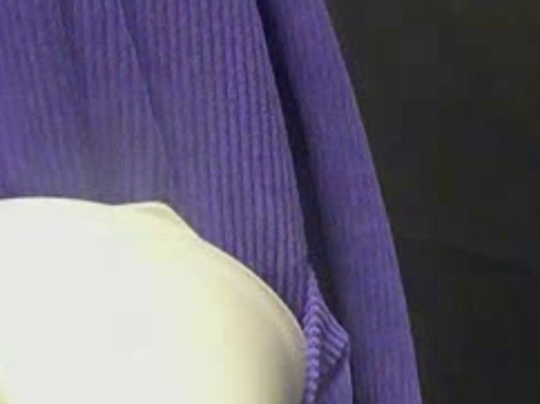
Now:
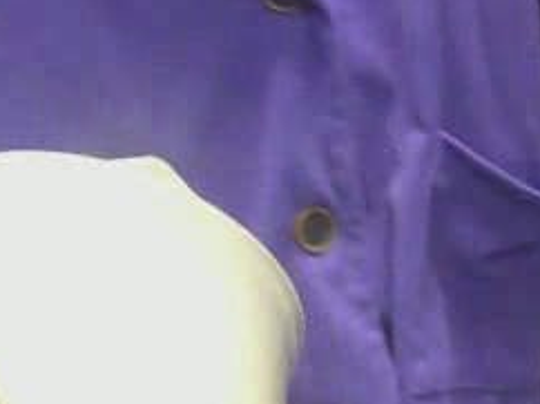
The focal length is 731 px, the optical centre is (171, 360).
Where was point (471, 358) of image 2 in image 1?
out of view
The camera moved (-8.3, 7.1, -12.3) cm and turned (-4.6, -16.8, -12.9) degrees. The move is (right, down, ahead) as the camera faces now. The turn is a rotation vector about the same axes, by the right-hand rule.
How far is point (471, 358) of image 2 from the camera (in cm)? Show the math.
Same point in image 1: out of view, so can't triangulate
Depth ≈ 32.6 cm
